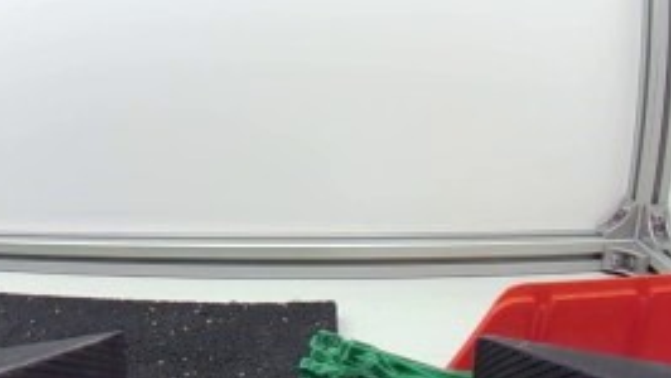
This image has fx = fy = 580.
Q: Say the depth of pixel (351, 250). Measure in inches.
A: approx. 24.1 in
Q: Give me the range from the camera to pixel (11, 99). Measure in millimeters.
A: approx. 597 mm
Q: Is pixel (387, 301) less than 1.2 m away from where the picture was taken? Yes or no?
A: yes
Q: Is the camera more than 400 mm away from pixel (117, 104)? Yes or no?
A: yes
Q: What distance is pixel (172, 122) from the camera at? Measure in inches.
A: approx. 24.1 in
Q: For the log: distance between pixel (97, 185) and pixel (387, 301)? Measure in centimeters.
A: approx. 35.6 cm
